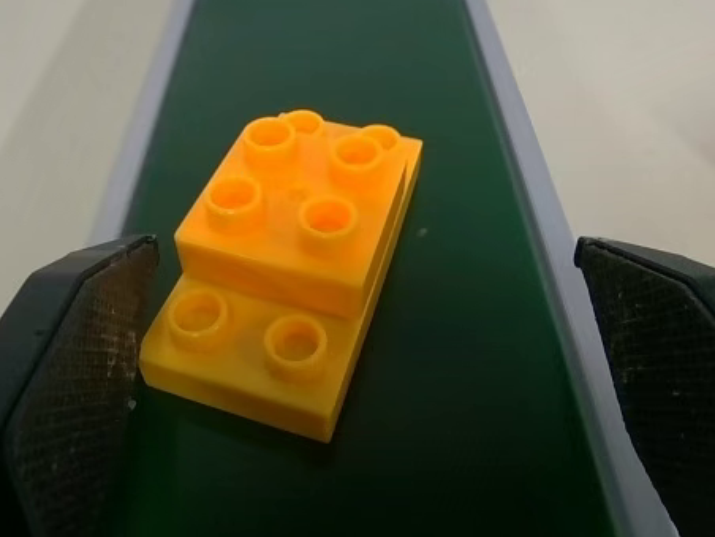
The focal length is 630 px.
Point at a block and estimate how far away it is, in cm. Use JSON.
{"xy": [258, 357], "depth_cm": 9.1}
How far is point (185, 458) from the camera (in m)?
0.09
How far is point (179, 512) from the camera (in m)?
0.08
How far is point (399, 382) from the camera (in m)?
0.10
